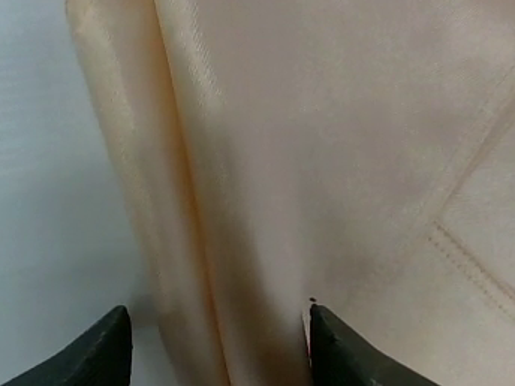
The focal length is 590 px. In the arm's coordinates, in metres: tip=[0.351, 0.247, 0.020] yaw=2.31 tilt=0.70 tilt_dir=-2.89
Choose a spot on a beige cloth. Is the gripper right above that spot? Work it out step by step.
Beige cloth: pixel (409, 106)
Going straight down, the gripper lands at: (217, 325)
Gap right in the image: about 0.059 m
Gap up in the image: about 0.053 m
Image right, in the arm's axes = (cos(yaw), sin(yaw)) = (cos(2.31), sin(2.31)) = (-0.674, 0.739)
Image up, in the arm's axes = (-sin(yaw), cos(yaw)) = (-0.739, -0.674)
Move = gap right * image right + gap up * image up = 0.059 * (-0.674, 0.739) + 0.053 * (-0.739, -0.674) = (-0.079, 0.008) m
Target = tip + move = (0.351, 0.247) + (-0.079, 0.008) = (0.272, 0.255) m
Length of the move = sqrt((-0.079)^2 + 0.008^2) = 0.079 m
Lined up (within 0.02 m)? 0.079 >= 0.02, so no
